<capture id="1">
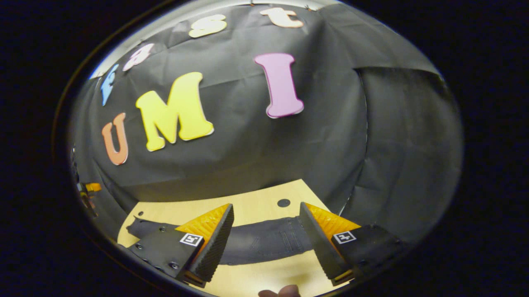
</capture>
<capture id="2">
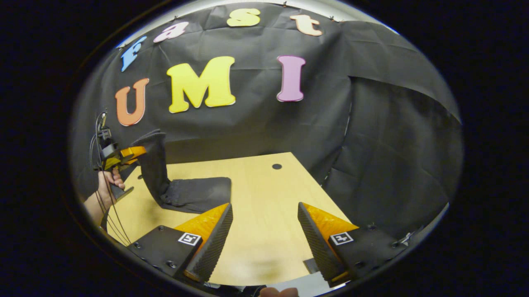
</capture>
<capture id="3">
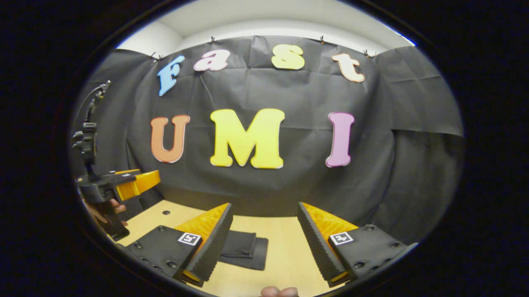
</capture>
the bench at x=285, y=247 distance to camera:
40.8 centimeters
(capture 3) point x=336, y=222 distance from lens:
8.5 centimeters
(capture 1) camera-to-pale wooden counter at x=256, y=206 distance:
51.5 centimeters
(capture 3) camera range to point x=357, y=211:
58.8 centimeters
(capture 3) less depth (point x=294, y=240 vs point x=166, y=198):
Point x=294, y=240
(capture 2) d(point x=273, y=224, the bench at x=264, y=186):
11.8 centimeters
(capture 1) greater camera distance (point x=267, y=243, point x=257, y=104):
Point x=257, y=104
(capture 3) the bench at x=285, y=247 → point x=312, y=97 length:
74.9 centimeters
